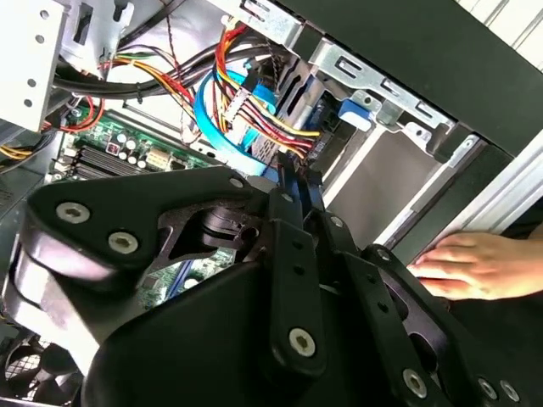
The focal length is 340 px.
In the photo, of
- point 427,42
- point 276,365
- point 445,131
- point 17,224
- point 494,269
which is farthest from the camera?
point 494,269

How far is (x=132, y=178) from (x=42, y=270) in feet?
0.100

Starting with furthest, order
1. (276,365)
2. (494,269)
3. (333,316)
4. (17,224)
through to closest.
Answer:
(494,269)
(17,224)
(333,316)
(276,365)

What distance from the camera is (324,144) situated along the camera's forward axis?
0.603ft

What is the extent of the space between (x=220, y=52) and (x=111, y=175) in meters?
0.217

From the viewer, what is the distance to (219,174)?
4.41 inches

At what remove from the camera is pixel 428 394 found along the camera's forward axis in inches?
2.57

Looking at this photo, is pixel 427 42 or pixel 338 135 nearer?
pixel 427 42

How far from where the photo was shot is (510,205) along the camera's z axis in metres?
0.419

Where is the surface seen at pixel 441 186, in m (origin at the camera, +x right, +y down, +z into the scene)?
(0.096, -0.008, 0.187)

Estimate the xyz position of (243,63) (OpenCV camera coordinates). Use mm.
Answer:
(-24, -124, 299)

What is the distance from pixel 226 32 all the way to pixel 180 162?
17.8 cm

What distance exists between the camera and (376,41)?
141 millimetres

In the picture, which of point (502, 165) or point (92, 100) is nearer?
point (502, 165)

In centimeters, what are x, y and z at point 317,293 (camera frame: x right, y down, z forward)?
(1.1, 2.2, 7.9)

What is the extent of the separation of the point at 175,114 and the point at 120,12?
0.341 ft

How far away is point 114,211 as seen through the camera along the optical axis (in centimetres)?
7.5

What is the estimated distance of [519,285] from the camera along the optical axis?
16.20 inches

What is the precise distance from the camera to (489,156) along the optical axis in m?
0.173

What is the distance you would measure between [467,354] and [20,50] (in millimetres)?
197

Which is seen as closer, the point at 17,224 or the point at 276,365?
the point at 276,365

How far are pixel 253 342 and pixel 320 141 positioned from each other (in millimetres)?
134

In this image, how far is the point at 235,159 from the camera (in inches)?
6.03
